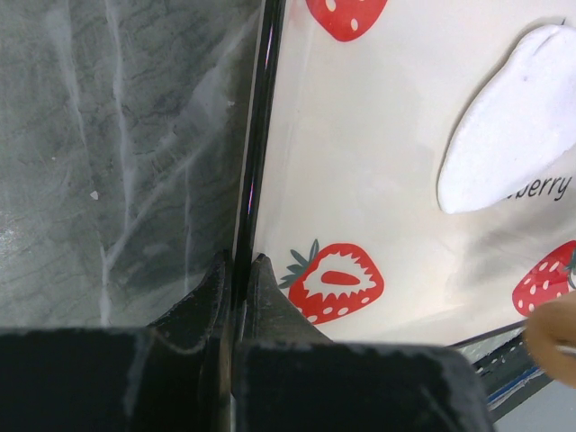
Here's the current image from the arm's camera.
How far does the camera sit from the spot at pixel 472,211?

The depth of the spot at pixel 472,211 is 21.2 cm.

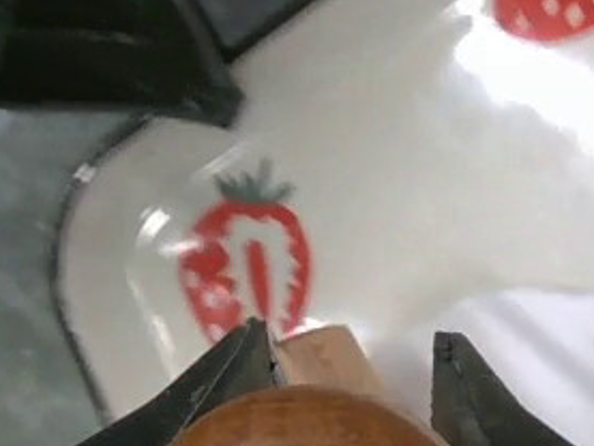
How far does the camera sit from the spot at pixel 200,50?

The depth of the spot at pixel 200,50 is 26.9 cm.

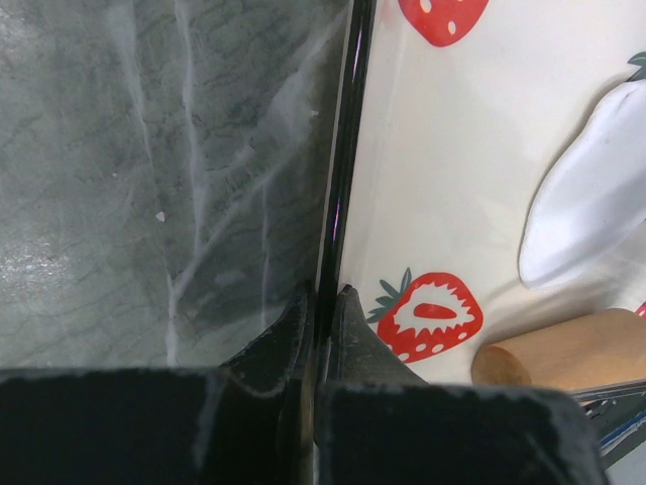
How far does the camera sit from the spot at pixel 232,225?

The depth of the spot at pixel 232,225 is 13.3 cm.

